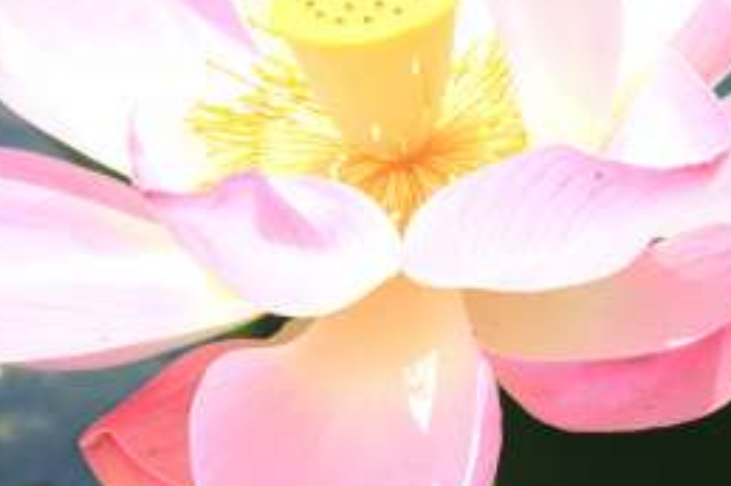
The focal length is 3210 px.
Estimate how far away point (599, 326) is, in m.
0.485
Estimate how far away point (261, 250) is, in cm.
46.1
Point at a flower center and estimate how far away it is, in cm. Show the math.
Pixel: (371, 86)
Endpoints: (190, 117), (506, 69)
Size in the image = sqrt((506 - 190)^2 + (117 - 69)^2) = 320 px
True size: about 5.4 cm
Depth = focal length * true size / size in the image = 3210 * 5.4 / 320 = 54.2 cm
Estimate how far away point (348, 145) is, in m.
0.546
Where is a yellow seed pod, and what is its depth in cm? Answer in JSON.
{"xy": [373, 40], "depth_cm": 51.6}
